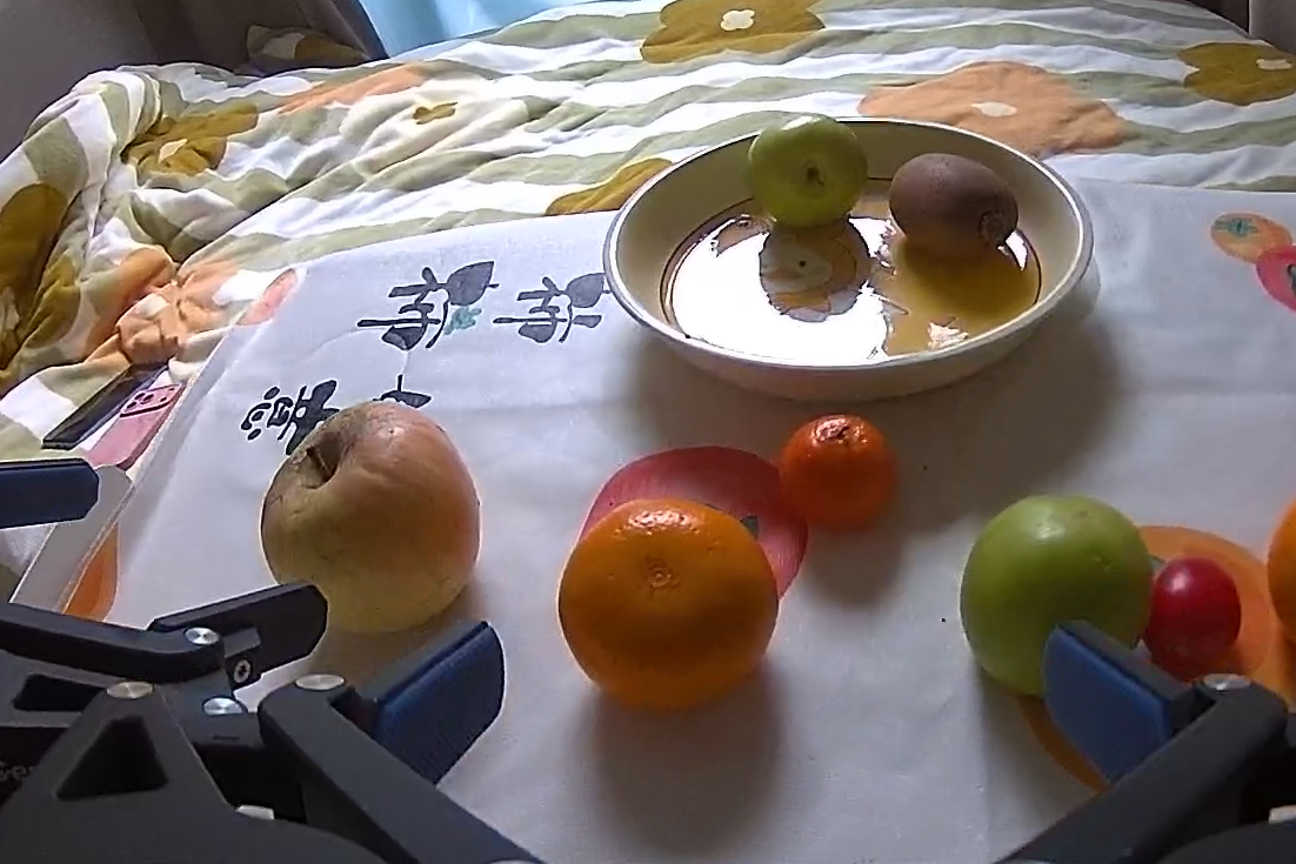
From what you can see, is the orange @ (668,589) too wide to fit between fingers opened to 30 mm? Yep.
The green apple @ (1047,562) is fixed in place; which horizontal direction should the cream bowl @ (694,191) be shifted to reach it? Right.
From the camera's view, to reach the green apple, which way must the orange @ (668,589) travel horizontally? Right.
